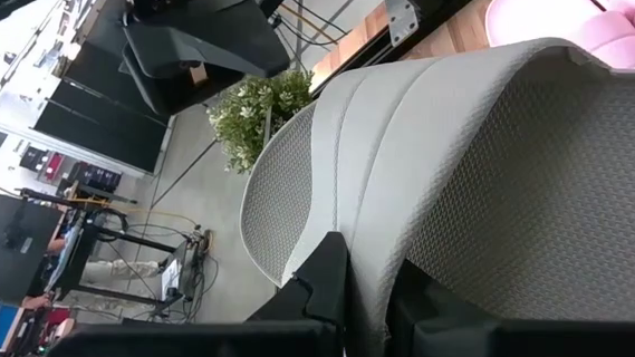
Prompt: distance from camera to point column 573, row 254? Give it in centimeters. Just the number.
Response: 11.6

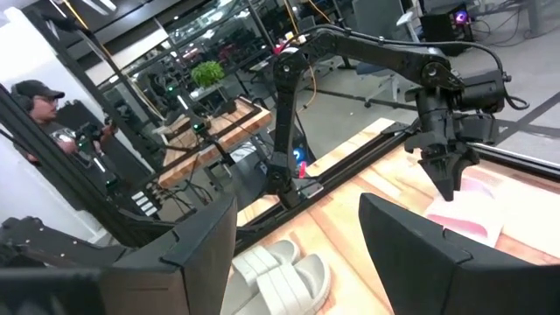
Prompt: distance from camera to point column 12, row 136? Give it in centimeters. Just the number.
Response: 51.9

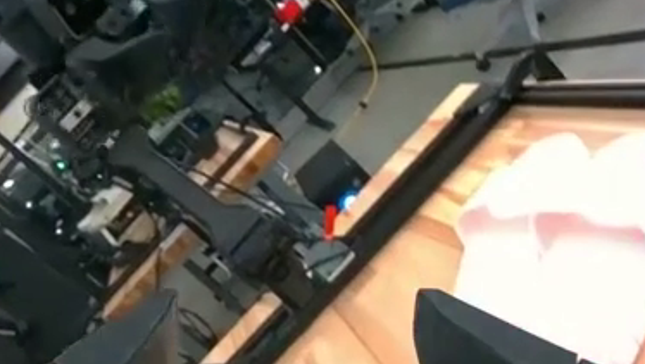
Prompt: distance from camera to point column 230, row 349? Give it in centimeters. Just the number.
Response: 82.0

